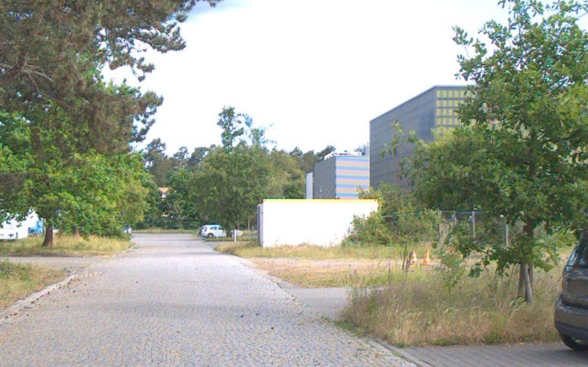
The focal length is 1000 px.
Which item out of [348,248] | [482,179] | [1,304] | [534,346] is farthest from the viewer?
[348,248]

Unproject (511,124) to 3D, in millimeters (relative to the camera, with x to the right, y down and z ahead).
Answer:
(3260, -834, 15319)

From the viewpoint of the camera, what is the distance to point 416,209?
53.9 metres

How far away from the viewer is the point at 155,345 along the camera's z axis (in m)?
12.8

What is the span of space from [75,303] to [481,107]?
878 cm

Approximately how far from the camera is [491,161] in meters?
15.6

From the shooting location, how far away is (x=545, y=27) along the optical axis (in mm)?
16392

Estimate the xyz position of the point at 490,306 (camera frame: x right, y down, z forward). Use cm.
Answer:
(310, 187, 1596)

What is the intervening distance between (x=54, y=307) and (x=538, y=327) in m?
9.57

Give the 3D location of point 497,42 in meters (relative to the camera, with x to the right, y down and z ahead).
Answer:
(3.22, -2.13, 16.18)

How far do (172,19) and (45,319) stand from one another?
16.5 metres

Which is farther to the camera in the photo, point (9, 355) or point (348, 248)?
point (348, 248)

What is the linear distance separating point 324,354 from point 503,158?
5.33 metres

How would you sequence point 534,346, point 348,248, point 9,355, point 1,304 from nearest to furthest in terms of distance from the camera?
point 9,355, point 534,346, point 1,304, point 348,248

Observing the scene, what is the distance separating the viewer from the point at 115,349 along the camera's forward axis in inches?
488

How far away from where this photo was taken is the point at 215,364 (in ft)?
36.5

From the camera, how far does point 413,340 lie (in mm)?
14017

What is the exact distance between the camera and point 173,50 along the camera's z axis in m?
29.5

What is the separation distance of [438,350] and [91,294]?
451 inches

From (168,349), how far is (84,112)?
20920mm

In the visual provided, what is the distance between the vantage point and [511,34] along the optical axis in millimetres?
16031

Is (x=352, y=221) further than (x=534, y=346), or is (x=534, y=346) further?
(x=352, y=221)

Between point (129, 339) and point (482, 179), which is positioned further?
point (482, 179)
